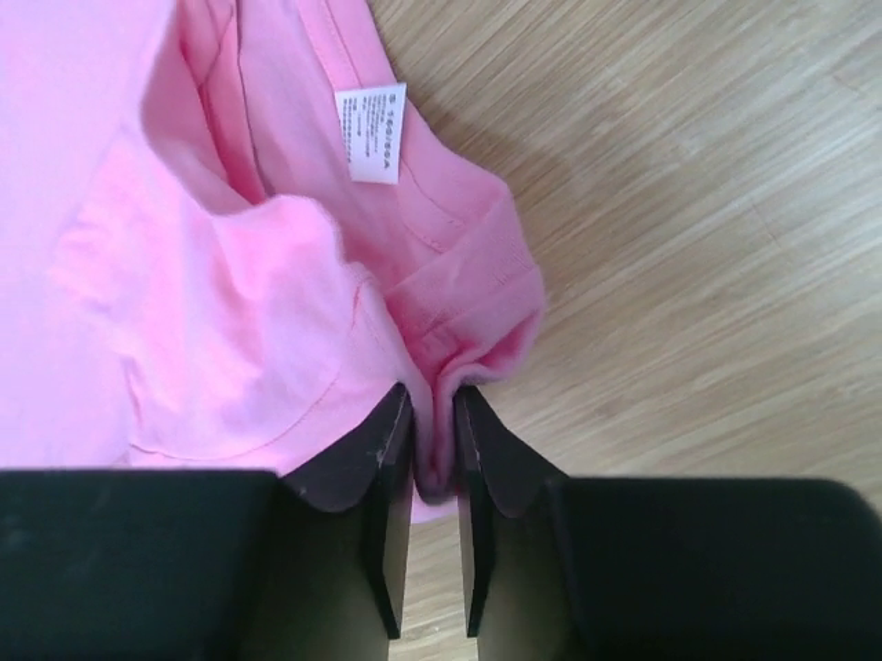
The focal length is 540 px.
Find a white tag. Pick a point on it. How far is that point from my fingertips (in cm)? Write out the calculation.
Where the fingertips would meet: at (432, 395), depth ≈ 14.9 cm
White tag: at (372, 132), depth ≈ 19.3 cm
Ahead = object depth - fingertip depth = 19.3 - 14.9 = 4.4 cm
Right of the fingertips ≈ -2.2 cm
Down from the fingertips ≈ -8.9 cm
Distance = √(ahead² + right² + down²) = √(4.4² + (-2.2)² + (-8.9)²) = 10.2 cm
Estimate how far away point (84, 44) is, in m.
0.232
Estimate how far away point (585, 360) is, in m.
0.194
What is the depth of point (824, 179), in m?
0.152
